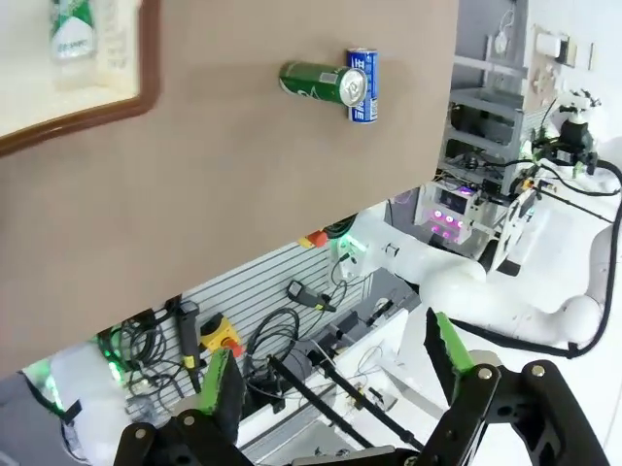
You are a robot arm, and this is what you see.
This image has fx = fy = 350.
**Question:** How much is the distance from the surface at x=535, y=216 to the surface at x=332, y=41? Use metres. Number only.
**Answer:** 2.561

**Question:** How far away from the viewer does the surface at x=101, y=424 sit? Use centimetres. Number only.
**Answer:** 46.4

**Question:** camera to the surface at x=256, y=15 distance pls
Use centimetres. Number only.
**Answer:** 41.5

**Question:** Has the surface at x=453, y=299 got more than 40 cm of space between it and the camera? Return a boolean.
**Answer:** True

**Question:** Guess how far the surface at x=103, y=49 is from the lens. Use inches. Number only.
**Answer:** 10.8

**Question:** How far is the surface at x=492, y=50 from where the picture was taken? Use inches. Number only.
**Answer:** 112.7

